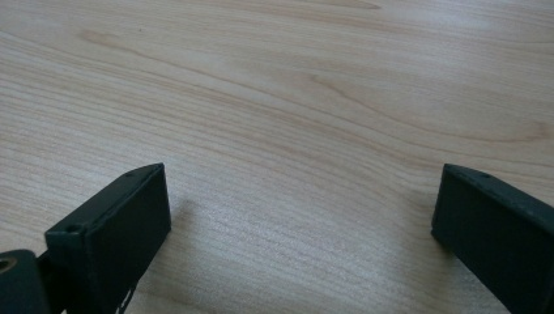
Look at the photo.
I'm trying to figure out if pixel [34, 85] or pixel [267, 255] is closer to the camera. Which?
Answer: pixel [267, 255]
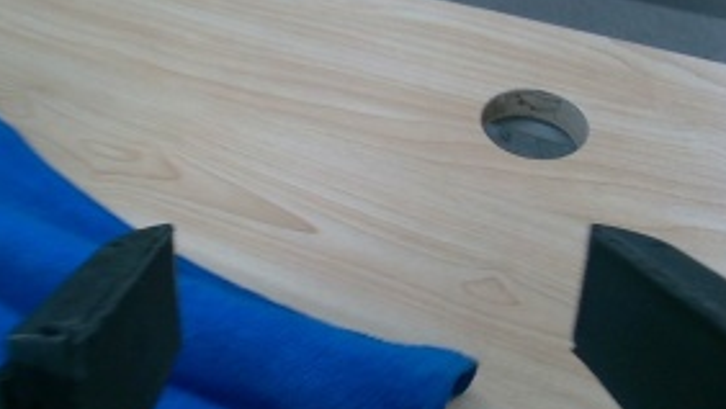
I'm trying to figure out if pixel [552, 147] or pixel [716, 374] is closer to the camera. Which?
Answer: pixel [716, 374]
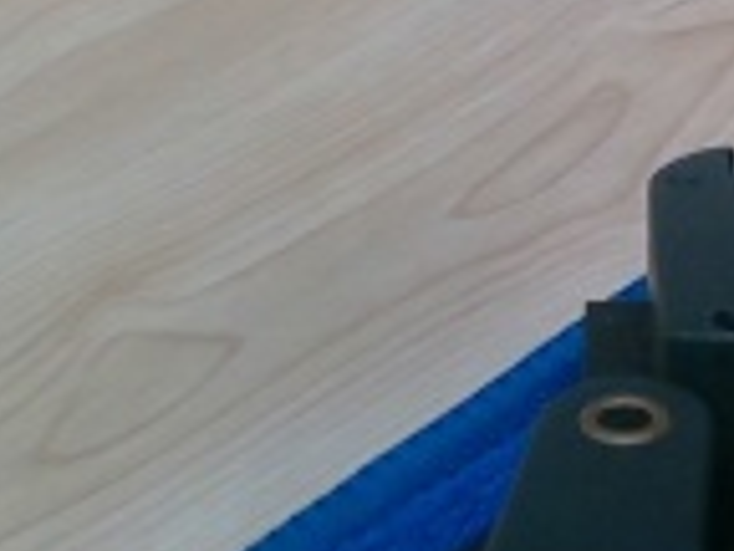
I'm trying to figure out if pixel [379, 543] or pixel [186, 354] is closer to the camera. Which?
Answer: pixel [379, 543]
